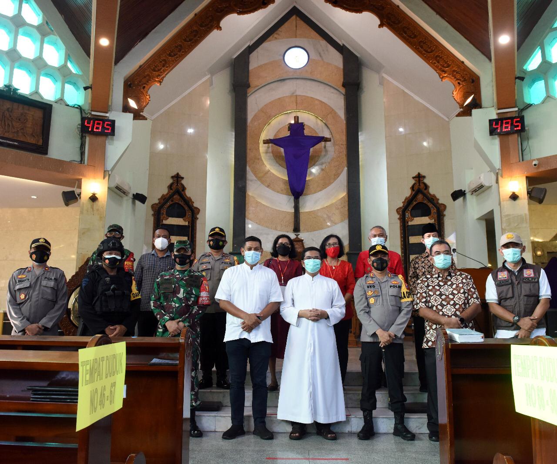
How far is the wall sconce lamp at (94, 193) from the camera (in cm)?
638.3
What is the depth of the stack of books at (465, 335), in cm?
253.5
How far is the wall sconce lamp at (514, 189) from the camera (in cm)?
608.2
